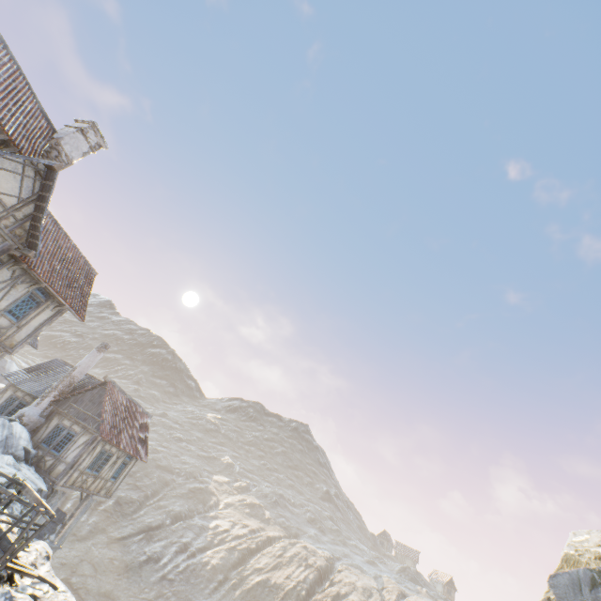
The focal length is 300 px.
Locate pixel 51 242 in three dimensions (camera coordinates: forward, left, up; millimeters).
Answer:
(15180, 12594, 2917)

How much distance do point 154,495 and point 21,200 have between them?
165 ft

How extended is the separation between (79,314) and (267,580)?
41441 mm

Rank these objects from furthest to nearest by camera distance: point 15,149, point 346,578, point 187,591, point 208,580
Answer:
point 346,578
point 208,580
point 187,591
point 15,149

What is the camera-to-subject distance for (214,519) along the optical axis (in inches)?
1860

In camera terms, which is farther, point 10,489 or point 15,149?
point 15,149

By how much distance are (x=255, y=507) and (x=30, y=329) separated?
5775cm

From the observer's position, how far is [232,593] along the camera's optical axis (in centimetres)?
3456

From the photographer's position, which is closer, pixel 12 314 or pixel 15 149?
pixel 15 149

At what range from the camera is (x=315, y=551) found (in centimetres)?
4803

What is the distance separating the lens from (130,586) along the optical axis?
30.6m

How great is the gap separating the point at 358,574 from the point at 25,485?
190 ft

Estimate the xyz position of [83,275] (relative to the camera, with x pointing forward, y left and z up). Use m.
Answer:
(17.33, 12.54, 1.43)

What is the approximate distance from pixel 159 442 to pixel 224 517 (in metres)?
25.1

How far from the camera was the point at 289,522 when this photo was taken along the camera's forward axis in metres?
59.0

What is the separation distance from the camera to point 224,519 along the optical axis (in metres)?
48.7

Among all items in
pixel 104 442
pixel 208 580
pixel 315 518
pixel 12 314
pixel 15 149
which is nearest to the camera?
pixel 15 149

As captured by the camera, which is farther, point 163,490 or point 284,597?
point 163,490

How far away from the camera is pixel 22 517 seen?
18.2ft

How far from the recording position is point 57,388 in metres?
20.3

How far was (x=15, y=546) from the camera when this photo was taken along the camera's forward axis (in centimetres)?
564

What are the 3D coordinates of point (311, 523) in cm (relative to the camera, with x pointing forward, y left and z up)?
(6569, -236, -4875)

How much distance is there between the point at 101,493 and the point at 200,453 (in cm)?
5739
